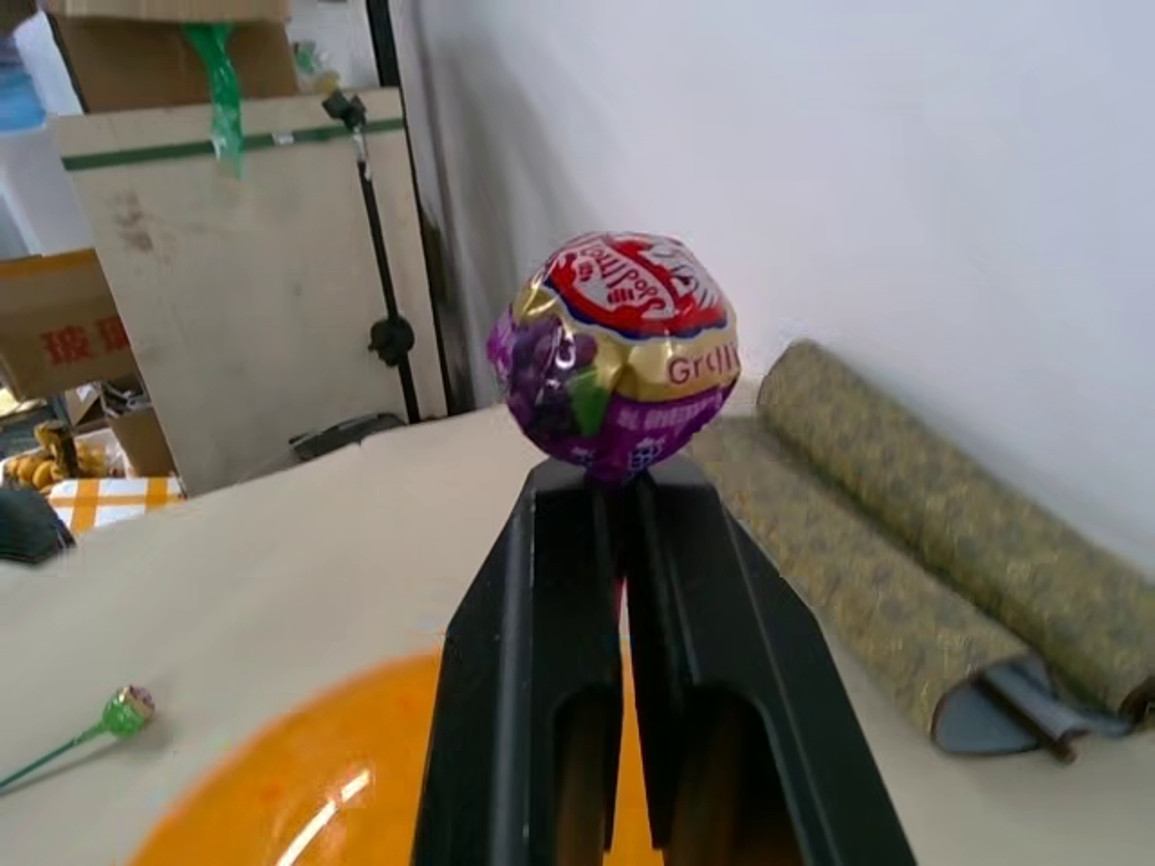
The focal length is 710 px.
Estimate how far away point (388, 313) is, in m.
1.039
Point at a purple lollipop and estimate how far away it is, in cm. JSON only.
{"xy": [621, 358], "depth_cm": 7.0}
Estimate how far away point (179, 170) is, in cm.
84.4
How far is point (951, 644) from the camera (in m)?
0.332
